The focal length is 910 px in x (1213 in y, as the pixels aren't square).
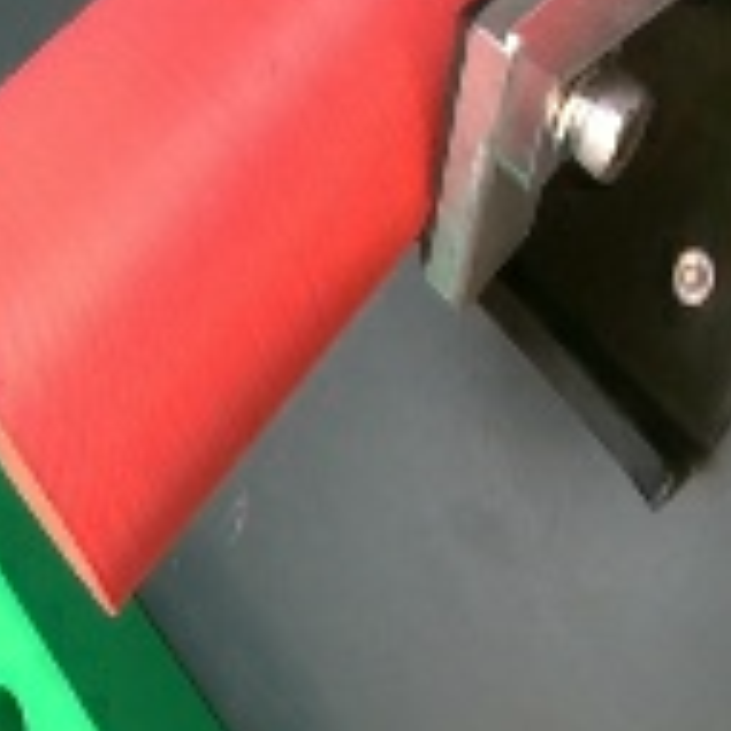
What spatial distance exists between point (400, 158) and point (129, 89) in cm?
3.9

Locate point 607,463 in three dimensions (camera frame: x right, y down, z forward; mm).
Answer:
(65, 20, 254)

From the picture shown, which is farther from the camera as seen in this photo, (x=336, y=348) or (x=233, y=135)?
(x=336, y=348)

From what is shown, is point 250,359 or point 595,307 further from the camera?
point 595,307

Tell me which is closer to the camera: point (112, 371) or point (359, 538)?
point (112, 371)

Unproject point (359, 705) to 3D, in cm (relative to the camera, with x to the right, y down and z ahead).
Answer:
(-0.2, 7.8, 28.3)

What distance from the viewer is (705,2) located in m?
0.24

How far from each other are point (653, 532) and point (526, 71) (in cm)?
16.3

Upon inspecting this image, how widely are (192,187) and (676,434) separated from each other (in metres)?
0.15

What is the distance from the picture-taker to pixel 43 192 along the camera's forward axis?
0.11 m

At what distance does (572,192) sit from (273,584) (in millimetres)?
132

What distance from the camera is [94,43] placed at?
0.12 m

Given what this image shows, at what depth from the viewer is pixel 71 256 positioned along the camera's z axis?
0.11 m

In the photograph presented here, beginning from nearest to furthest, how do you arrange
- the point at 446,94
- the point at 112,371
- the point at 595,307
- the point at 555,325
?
the point at 112,371, the point at 446,94, the point at 555,325, the point at 595,307

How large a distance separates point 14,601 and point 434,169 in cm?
20.2

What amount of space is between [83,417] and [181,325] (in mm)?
15

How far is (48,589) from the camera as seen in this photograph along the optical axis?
290 millimetres

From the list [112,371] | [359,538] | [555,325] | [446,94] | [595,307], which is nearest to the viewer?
[112,371]

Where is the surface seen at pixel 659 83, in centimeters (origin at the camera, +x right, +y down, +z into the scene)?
(7.7, -5.6, 24.1)

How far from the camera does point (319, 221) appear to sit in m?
0.12

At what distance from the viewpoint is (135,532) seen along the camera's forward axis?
0.11 metres

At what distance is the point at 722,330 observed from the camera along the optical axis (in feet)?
0.77

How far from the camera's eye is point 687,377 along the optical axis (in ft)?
0.78
